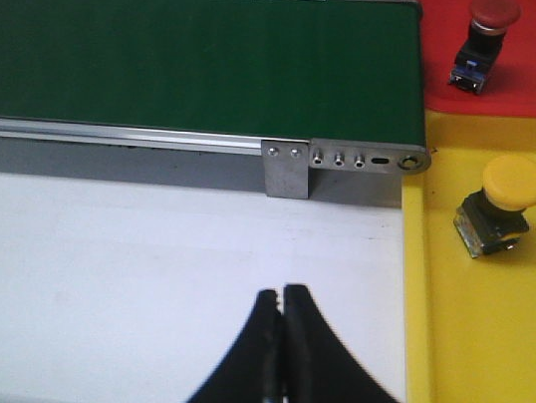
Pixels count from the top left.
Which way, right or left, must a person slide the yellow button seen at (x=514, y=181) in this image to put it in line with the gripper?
left

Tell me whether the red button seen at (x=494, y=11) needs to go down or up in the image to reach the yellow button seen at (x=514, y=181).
down

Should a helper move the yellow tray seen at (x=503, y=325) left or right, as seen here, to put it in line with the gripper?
left

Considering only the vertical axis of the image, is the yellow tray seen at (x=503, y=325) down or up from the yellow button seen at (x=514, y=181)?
down

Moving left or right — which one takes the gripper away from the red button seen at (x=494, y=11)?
left

